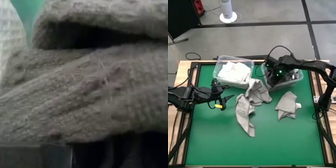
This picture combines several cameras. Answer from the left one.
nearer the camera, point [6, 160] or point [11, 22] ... point [6, 160]
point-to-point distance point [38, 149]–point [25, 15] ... 151 mm
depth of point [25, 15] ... 155 mm
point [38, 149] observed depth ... 37 mm
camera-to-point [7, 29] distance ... 149 mm
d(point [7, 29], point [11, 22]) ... 7 mm
